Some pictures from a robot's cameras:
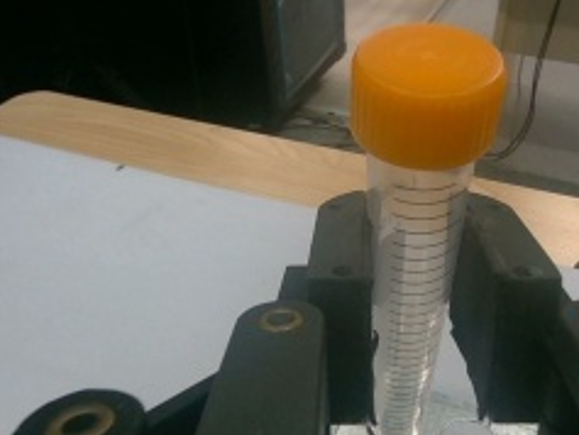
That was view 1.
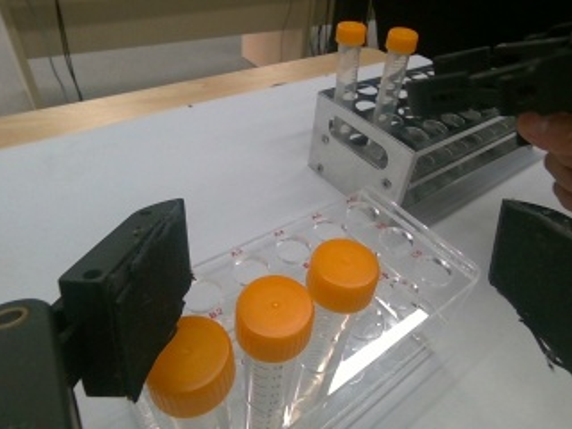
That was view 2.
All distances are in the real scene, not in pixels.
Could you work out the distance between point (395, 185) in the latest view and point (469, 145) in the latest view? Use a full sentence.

A string stretched from point (395, 185) in the latest view to point (469, 145) in the latest view would measure 8.2cm.

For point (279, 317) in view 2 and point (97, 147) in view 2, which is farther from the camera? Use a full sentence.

Between point (279, 317) in view 2 and point (97, 147) in view 2, the more distant from the lens is point (97, 147) in view 2.

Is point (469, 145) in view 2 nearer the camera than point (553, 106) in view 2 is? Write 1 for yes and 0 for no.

0

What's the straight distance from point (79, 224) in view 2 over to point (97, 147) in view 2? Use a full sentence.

A straight line from point (79, 224) in view 2 to point (97, 147) in view 2 would be 10.2cm long.

